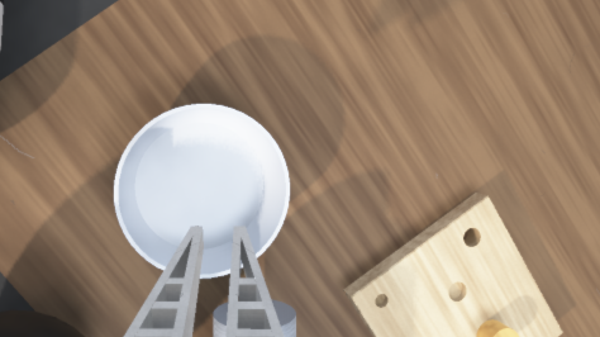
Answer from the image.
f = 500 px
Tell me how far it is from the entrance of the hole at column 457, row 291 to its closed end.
0.3 cm
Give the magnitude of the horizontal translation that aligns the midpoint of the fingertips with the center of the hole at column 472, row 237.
11.8 cm
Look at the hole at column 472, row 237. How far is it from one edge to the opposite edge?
0.8 cm
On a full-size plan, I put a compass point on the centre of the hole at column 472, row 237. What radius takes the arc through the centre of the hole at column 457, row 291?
2.4 cm
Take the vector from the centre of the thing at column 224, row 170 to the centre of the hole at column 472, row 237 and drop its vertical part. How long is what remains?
12.0 cm
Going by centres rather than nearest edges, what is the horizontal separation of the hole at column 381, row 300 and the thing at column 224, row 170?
9.0 cm
